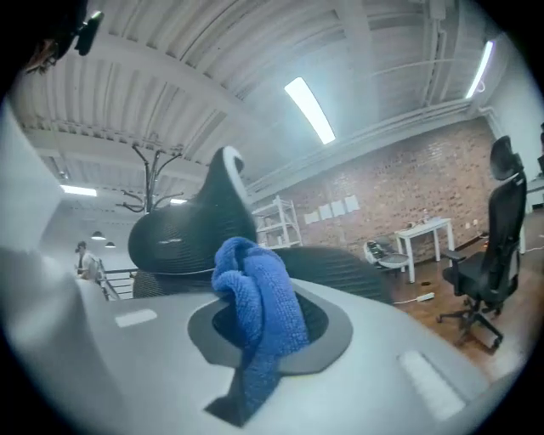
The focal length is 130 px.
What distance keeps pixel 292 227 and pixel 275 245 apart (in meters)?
0.723

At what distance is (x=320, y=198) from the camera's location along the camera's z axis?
102.17 inches

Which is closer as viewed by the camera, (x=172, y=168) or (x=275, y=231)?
(x=172, y=168)

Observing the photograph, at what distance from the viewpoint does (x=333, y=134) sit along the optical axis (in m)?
1.562

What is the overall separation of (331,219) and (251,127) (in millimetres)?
2169

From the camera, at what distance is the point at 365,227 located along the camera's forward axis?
2.047m

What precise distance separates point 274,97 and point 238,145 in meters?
1.131

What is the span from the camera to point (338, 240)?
2319mm

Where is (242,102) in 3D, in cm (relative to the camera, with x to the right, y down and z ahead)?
(-41.8, -155.6, 139.6)

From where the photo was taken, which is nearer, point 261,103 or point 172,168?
point 261,103

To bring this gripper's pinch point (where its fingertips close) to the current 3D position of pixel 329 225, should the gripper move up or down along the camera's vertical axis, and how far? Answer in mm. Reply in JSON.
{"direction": "down", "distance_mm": 150}

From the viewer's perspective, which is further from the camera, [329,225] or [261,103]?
[329,225]

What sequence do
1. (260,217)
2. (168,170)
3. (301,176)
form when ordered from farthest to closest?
(260,217) > (301,176) > (168,170)

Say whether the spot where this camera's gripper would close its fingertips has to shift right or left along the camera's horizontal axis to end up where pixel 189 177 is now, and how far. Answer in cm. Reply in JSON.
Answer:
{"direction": "left", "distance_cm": 168.4}

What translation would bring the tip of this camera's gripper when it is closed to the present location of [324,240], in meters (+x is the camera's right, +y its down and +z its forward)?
(1.051, 0.465, 2.379)

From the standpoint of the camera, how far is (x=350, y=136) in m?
1.880

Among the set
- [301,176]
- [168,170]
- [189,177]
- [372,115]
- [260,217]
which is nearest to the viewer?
[372,115]

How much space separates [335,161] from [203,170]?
281.5 centimetres

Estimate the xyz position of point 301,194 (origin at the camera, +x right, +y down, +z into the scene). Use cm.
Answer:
(64.5, -47.0, 286.8)

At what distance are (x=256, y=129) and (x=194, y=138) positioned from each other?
1.107 metres

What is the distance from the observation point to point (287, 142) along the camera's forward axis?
91.32 inches

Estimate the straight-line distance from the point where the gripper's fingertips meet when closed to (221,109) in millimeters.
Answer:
1866

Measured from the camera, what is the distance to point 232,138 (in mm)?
2036

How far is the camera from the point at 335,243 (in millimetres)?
2350

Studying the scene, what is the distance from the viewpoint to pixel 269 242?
3292 mm

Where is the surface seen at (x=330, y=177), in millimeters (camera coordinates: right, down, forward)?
(1201, -809, 2506)

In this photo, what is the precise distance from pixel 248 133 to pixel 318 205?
6.399 feet
